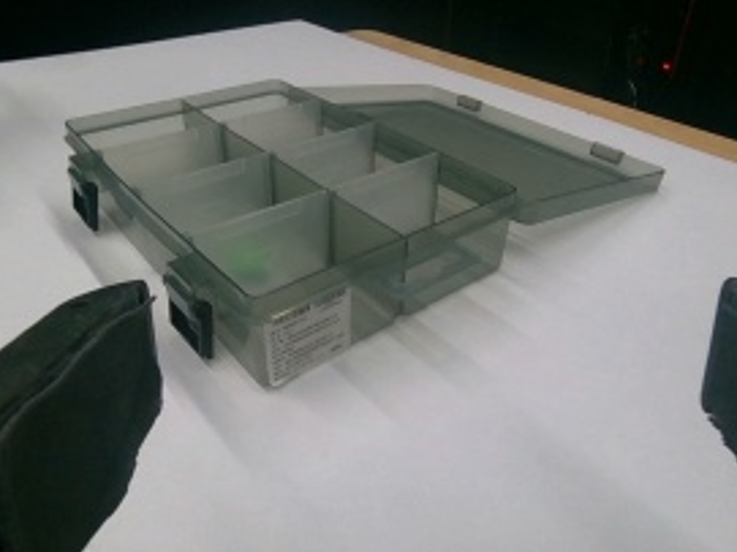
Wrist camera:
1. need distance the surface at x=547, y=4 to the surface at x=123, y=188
approx 140.9 cm
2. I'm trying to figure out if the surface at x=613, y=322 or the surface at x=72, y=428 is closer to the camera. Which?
The surface at x=72, y=428 is closer.
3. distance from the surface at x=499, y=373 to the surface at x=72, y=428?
It's about 17.4 cm.
